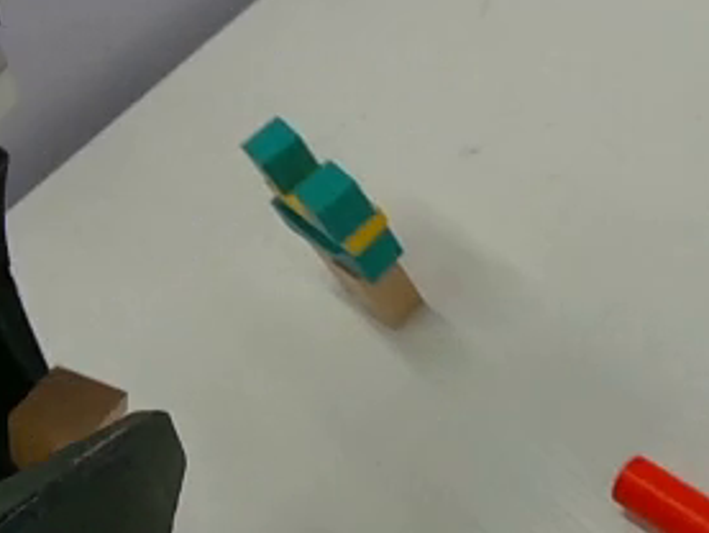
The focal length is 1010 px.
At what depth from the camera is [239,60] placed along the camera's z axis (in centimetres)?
77.6

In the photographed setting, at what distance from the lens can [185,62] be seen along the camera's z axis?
0.807 meters

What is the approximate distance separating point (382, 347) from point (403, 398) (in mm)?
38

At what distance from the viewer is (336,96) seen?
2.299ft

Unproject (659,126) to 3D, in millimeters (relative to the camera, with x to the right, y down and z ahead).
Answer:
(174, -79, 561)

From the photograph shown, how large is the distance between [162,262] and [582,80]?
293 mm

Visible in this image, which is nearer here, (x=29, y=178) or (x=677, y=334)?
(x=677, y=334)

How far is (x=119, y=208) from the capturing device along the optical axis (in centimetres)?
73.1

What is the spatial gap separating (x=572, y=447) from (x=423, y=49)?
0.328 metres

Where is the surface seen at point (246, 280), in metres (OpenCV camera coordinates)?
(-0.064, 0.009, 0.632)

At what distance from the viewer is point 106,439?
0.133 meters

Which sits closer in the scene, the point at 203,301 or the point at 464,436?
the point at 464,436

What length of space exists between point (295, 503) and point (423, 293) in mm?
134

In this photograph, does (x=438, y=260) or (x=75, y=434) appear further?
(x=438, y=260)

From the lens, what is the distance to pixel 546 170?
0.579 meters

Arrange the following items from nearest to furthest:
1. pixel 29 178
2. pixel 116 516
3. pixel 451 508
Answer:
pixel 116 516, pixel 451 508, pixel 29 178

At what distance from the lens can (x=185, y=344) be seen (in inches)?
24.45

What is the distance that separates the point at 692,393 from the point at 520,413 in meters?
0.084

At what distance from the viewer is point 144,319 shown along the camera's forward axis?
0.650m

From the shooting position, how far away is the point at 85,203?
751 millimetres

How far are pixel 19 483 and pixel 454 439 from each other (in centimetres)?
39.7

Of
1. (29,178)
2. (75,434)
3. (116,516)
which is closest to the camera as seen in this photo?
(116,516)

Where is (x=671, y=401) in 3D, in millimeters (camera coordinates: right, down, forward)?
(149, 63, 459)
